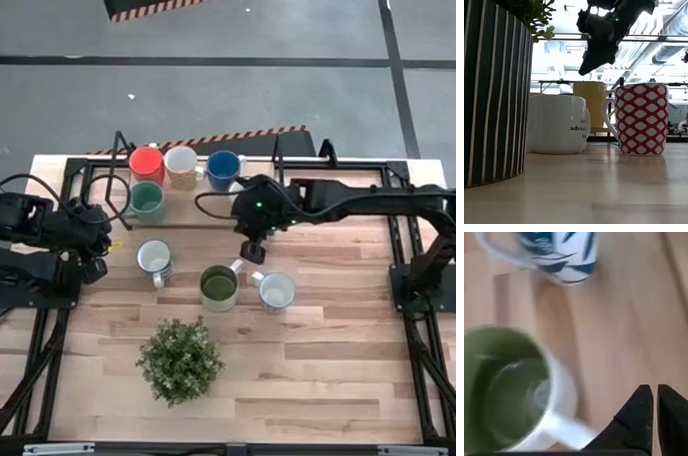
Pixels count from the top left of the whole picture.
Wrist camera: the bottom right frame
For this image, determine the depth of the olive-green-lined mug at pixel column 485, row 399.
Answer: 11.2 inches
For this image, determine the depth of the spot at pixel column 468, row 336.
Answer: 8.8 inches
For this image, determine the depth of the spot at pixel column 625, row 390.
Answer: 10.7 inches
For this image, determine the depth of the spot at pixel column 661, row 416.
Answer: 3.4 inches
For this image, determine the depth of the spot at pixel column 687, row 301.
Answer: 9.8 inches
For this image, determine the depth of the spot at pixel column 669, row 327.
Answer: 11.2 inches
